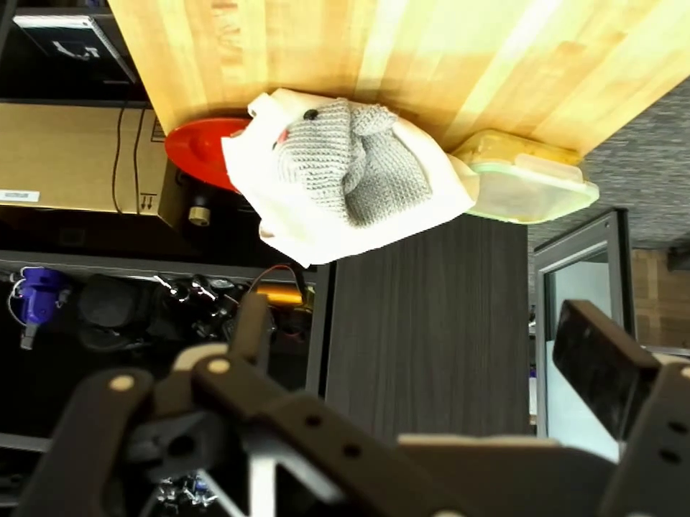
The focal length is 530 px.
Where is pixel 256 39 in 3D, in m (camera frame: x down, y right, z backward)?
(-0.228, -0.092, -0.545)

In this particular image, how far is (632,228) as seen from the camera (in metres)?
3.82

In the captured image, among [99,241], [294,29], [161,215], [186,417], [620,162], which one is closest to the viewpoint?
[186,417]

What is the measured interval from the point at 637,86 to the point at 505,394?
59.6 cm

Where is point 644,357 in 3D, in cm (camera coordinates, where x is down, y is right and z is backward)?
(2.4, 7.1, -13.0)

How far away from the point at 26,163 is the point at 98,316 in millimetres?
373

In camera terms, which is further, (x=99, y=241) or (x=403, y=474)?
(x=99, y=241)

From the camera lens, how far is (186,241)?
1317mm

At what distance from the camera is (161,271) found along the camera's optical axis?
3.704 ft

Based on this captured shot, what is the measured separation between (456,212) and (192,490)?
0.82 meters

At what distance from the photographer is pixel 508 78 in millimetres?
585

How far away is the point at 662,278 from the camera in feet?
12.21

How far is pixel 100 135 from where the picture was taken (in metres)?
1.14

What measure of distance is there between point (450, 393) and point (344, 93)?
610mm

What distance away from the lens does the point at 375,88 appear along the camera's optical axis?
61.9cm

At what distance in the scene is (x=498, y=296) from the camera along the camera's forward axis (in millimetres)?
1058

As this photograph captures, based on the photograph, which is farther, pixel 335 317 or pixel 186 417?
pixel 335 317

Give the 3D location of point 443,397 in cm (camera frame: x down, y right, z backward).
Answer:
(25.9, 18.2, -99.2)

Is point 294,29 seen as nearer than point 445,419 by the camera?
Yes

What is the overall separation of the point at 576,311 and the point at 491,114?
1.813ft

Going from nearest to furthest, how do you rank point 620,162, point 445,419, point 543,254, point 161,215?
1. point 445,419
2. point 161,215
3. point 620,162
4. point 543,254

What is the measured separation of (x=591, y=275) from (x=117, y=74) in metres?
3.16

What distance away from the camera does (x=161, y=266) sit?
113.2 cm
